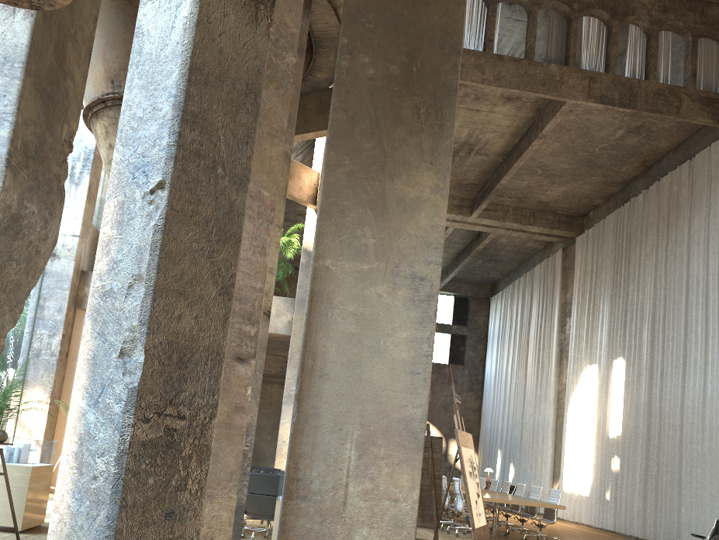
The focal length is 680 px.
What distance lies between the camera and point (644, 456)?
1527 cm

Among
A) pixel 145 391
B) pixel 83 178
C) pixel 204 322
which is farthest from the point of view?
pixel 83 178

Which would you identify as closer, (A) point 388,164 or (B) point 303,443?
(B) point 303,443

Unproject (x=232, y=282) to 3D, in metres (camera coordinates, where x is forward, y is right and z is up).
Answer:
(2.15, -0.40, -0.04)

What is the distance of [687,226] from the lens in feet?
50.3

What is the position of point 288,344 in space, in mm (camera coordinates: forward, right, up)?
(17565, -1829, -1939)

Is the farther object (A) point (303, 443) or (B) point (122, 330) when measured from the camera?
(A) point (303, 443)

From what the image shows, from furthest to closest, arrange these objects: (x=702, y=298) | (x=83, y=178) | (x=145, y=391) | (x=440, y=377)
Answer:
(x=440, y=377), (x=702, y=298), (x=83, y=178), (x=145, y=391)

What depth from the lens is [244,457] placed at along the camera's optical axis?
21.1 ft

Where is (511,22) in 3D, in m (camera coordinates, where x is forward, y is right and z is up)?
(20.11, 4.27, 6.86)

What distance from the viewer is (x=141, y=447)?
1.84 m

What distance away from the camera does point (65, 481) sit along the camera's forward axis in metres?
1.92

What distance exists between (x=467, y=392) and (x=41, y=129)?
2550 cm

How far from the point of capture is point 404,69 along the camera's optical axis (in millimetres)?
6265

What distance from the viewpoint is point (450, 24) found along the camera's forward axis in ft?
21.1

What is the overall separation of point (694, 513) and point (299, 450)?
36.6 feet

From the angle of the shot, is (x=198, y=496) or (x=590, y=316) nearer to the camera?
(x=198, y=496)

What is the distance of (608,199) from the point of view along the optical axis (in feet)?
66.3

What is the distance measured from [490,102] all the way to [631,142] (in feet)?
12.5

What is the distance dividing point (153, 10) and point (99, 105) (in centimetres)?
635

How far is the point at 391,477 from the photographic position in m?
5.34

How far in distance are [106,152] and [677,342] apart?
40.6 ft

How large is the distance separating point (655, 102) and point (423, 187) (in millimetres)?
10525
